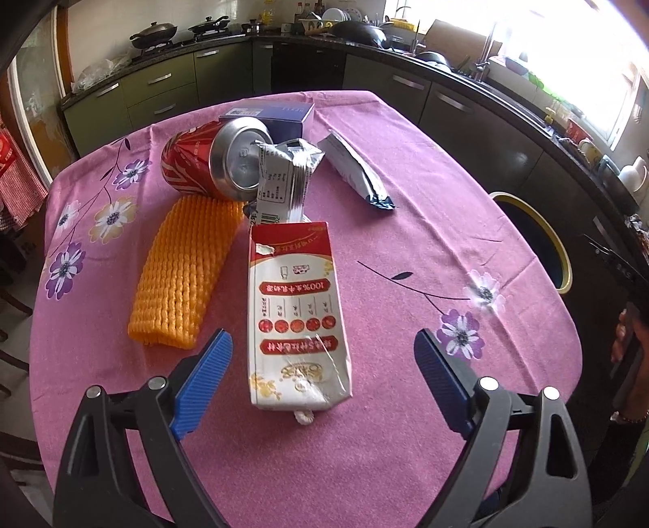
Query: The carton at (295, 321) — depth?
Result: 13.1 cm.
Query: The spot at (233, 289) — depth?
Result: 17.7 cm.
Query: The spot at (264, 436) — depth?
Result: 12.3 cm.
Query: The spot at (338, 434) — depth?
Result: 12.8 cm.
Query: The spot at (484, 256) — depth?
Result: 22.1 cm.
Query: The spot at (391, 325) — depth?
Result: 17.2 cm.
